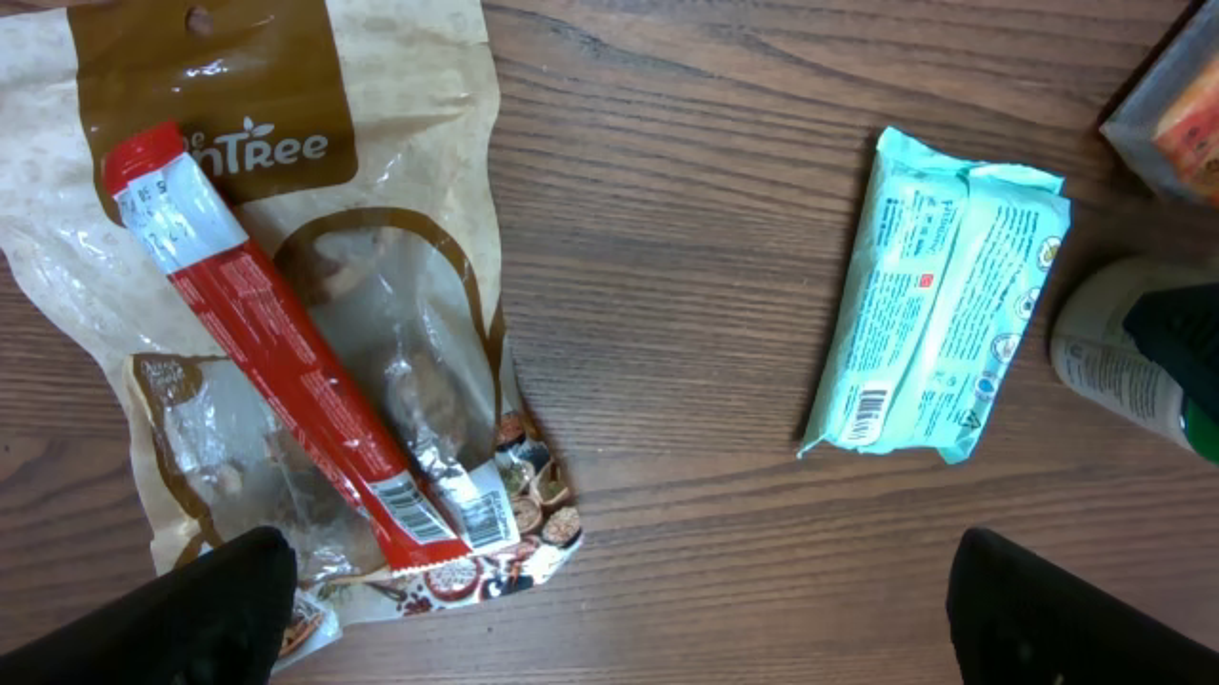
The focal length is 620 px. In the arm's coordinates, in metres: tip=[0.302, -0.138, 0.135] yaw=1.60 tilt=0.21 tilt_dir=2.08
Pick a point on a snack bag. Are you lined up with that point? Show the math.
Snack bag: at (336, 126)
Going straight down, the gripper lands at: (535, 299)
Offset right in the image ~ -0.057 m
Offset up in the image ~ 0.061 m
Image right, in the arm's axes = (cos(yaw), sin(yaw)) = (cos(1.60), sin(1.60)) = (-0.029, 1.000)
Image up, in the arm's axes = (-sin(yaw), cos(yaw)) = (-1.000, -0.029)
Move = offset right * image right + offset up * image up = -0.057 * (-0.029, 1.000) + 0.061 * (-1.000, -0.029) = (-0.059, -0.059) m
Target = tip + move = (0.302, -0.138) + (-0.059, -0.059) = (0.243, -0.197) m
Distance to move = sqrt((-0.059)**2 + (-0.059)**2) = 0.083 m
Lined up (within 0.02 m)? 0.083 >= 0.02, so no
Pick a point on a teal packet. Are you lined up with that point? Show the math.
Teal packet: at (966, 219)
Going straight down, the gripper lands at: (535, 299)
Offset right in the image ~ 0.150 m
Offset up in the image ~ 0.031 m
Image right, in the arm's axes = (cos(yaw), sin(yaw)) = (cos(1.60), sin(1.60)) = (-0.029, 1.000)
Image up, in the arm's axes = (-sin(yaw), cos(yaw)) = (-1.000, -0.029)
Move = offset right * image right + offset up * image up = 0.150 * (-0.029, 1.000) + 0.031 * (-1.000, -0.029) = (-0.035, 0.149) m
Target = tip + move = (0.302, -0.138) + (-0.035, 0.149) = (0.267, 0.011) m
Distance to move = sqrt((-0.035)**2 + 0.149**2) = 0.153 m
Lined up (within 0.02 m)? 0.153 >= 0.02, so no
